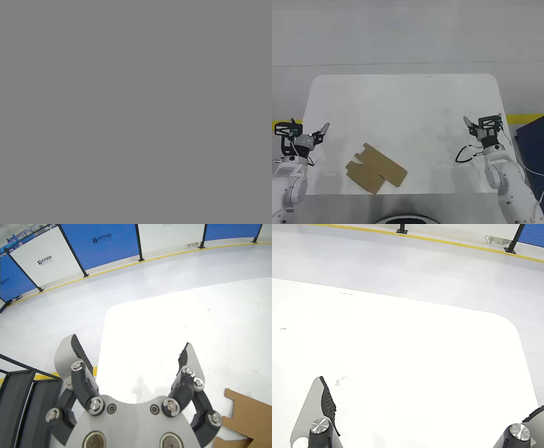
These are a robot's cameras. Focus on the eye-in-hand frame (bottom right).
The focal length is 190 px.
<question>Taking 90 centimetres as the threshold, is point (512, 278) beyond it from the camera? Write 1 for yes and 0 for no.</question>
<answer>1</answer>
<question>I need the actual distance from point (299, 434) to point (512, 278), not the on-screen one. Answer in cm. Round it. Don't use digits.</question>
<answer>Two hundred thirty-two centimetres.</answer>
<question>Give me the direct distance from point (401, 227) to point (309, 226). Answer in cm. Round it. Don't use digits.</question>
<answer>One hundred six centimetres.</answer>
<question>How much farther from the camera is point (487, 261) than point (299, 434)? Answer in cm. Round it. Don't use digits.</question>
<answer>Two hundred fifteen centimetres.</answer>
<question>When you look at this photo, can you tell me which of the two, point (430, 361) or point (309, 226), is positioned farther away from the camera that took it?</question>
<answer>Point (309, 226).</answer>
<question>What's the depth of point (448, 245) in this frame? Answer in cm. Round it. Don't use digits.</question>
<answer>Two hundred forty-one centimetres.</answer>
